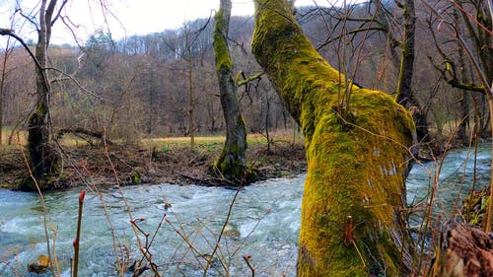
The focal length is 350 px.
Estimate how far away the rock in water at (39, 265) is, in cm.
436.7
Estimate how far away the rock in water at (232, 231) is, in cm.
577.1
